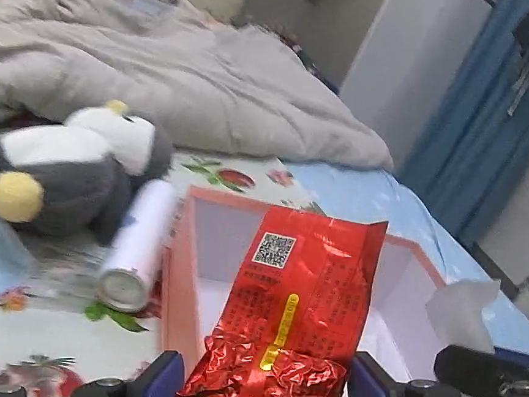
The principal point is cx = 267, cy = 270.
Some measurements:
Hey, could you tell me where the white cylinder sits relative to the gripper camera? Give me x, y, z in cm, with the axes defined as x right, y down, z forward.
(-13.3, -0.7, 46.9)
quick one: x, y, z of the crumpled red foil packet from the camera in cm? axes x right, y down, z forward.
(1.1, 1.9, 15.4)
